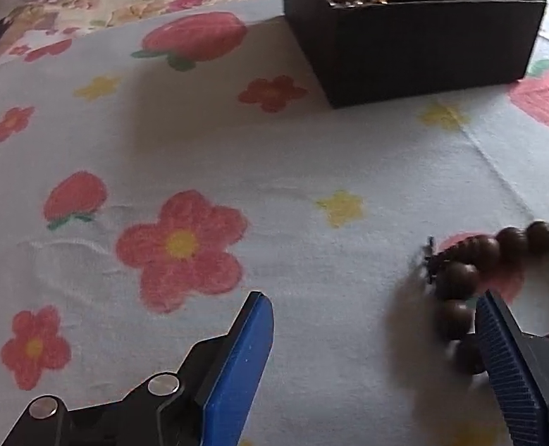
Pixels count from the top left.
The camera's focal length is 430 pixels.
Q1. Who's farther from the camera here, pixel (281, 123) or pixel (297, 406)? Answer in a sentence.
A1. The farther one is pixel (281, 123).

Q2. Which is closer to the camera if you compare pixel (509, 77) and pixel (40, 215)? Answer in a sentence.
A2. That would be pixel (40, 215).

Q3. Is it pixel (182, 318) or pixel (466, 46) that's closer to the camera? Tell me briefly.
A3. Pixel (182, 318), I think.

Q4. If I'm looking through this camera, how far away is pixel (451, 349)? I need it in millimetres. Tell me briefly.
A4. Roughly 132 millimetres from the viewpoint.

